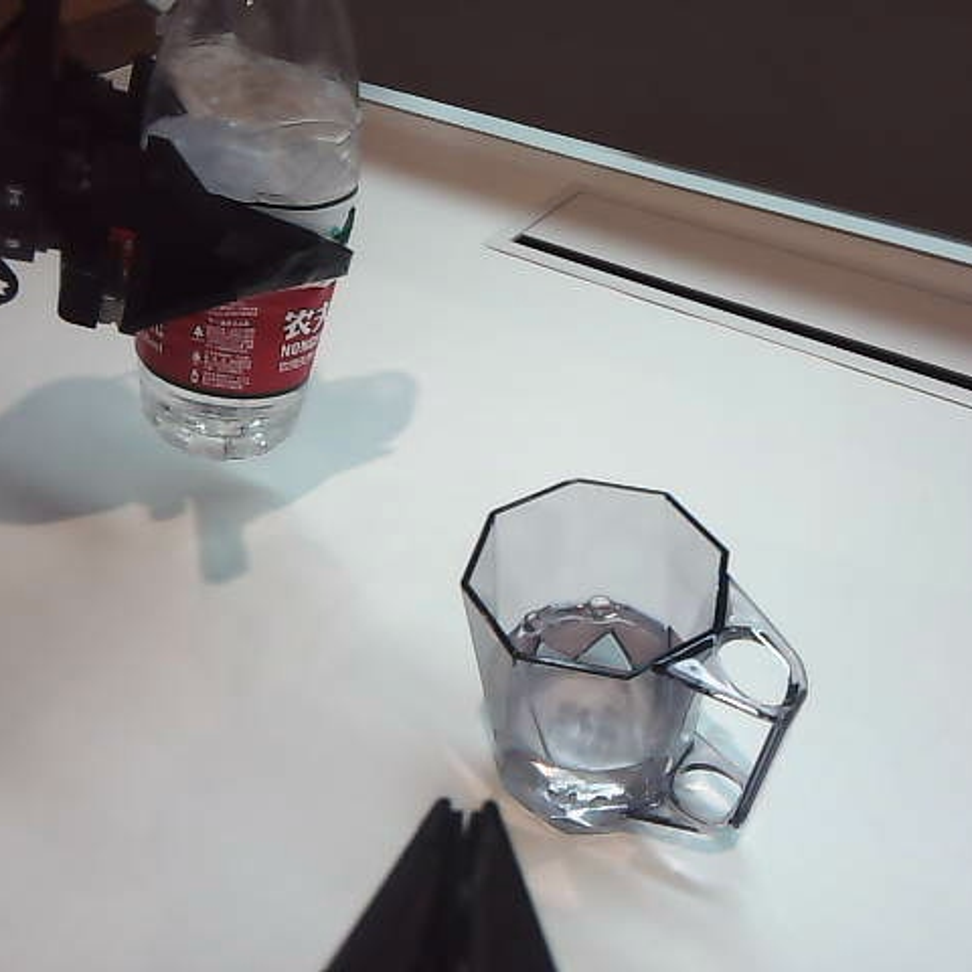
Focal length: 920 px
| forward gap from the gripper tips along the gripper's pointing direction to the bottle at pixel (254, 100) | 25.4 centimeters |
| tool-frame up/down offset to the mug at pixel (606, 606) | 12.7 centimeters down |
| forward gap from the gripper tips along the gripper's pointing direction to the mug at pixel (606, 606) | 19.5 centimeters |
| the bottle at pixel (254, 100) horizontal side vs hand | left |
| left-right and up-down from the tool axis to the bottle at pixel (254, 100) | 9.4 centimeters left and 3.1 centimeters up |
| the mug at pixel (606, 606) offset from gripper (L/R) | 2.3 centimeters right |
